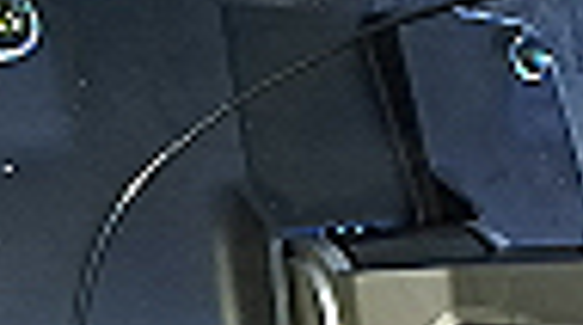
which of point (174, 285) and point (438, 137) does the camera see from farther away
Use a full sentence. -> Looking at point (174, 285) and point (438, 137), the one further back is point (438, 137).
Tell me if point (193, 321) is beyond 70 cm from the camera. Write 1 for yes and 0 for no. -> 0
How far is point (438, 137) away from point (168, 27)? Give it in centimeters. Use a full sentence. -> The vector from point (438, 137) to point (168, 27) has a length of 27.8 cm.
